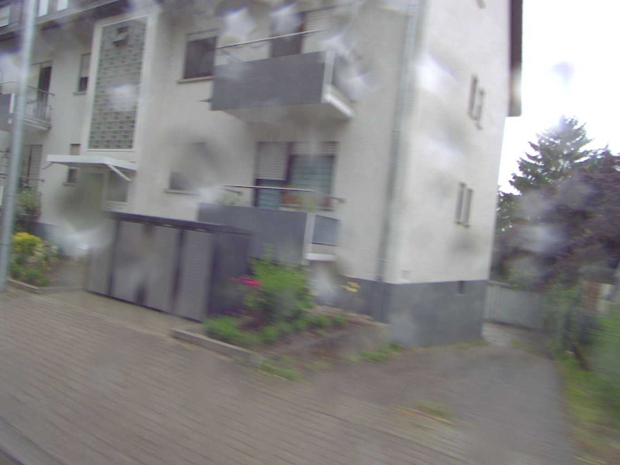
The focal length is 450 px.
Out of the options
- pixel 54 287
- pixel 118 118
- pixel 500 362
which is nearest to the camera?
pixel 54 287

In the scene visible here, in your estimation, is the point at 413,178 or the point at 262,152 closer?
the point at 413,178

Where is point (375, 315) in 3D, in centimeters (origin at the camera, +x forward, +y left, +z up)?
(857, -121, -151)

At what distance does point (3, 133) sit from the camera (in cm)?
1613

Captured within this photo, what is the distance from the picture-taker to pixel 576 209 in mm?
20003

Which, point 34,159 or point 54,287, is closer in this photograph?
point 54,287

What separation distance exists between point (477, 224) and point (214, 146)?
8.68 meters

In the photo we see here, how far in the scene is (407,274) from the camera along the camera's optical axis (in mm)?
9133

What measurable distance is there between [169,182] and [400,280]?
654cm

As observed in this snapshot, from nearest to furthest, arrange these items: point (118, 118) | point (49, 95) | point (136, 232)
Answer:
point (136, 232), point (118, 118), point (49, 95)

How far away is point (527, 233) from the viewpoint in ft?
73.8

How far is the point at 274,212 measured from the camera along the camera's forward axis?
33.5 ft

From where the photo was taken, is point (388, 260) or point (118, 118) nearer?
point (388, 260)

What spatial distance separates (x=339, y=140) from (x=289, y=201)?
63.4 inches

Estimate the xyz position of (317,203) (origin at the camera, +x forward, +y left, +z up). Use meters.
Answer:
(9.38, -0.14, 0.57)

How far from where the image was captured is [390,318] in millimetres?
8530

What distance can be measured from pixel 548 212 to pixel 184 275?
1887cm

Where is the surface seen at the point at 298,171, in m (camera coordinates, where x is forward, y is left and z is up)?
(9.97, 0.26, 1.30)

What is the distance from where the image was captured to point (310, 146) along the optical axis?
971 centimetres

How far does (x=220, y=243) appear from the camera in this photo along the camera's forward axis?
6147 mm

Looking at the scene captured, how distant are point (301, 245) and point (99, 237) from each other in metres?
3.43

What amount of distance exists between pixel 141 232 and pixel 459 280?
966 centimetres

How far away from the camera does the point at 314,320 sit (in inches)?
280
